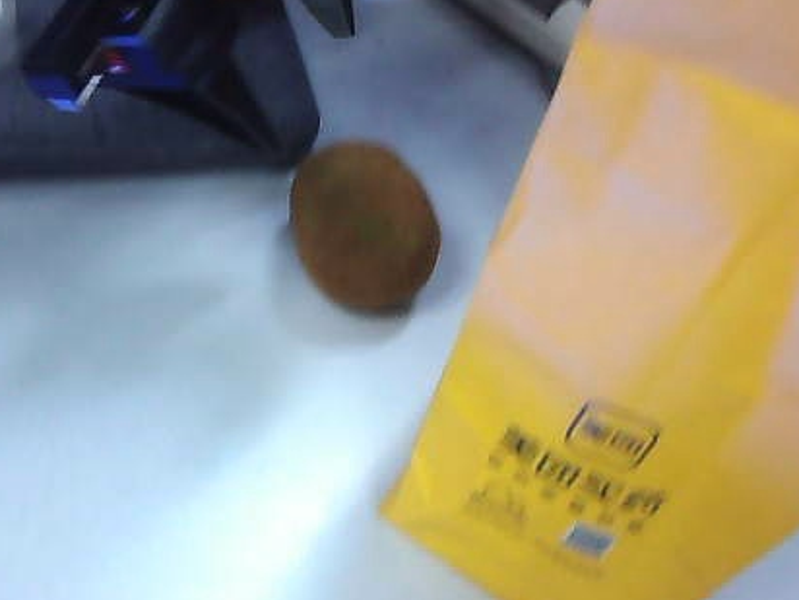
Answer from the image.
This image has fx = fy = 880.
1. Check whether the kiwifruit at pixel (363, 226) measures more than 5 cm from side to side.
Yes.
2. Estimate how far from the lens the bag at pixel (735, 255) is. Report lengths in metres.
0.171
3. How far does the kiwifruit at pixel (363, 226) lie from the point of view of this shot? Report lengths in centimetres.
34.0
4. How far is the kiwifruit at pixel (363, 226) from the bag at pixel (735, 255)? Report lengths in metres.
0.185
